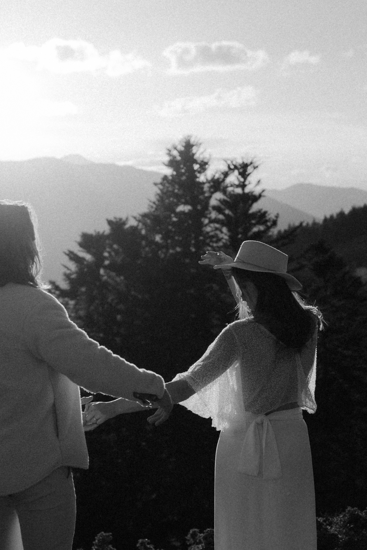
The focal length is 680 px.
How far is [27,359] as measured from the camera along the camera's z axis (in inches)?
96.3

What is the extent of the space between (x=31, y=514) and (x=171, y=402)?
2.78 feet

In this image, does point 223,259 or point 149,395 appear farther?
point 223,259

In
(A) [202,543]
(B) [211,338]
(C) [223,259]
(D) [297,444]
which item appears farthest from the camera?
(B) [211,338]

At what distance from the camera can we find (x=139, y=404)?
123 inches

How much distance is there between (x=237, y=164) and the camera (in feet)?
148

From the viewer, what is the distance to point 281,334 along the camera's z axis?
3.23 meters

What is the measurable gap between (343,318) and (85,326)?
1259cm

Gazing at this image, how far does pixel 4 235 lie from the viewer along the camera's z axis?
2.54 m

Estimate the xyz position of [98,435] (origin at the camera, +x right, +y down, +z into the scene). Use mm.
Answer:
(-3587, 6719, 28562)

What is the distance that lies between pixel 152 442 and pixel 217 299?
27.0ft

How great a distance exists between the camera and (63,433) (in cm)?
253

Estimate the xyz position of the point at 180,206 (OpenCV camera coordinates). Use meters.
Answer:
(-0.16, -4.18, 41.62)

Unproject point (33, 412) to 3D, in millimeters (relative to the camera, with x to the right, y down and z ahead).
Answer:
(-538, 495, 2447)

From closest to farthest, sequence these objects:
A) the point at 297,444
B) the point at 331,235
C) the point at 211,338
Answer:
the point at 297,444 < the point at 211,338 < the point at 331,235

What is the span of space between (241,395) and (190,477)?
26388 mm

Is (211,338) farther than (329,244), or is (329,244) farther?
(329,244)

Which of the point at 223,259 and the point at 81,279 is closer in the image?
the point at 223,259

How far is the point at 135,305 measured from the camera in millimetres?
34219

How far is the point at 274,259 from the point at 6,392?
1.56 meters

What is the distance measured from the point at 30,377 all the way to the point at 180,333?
31.0 meters

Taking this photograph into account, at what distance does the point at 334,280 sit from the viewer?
39.8 metres

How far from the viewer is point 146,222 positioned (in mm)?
41031
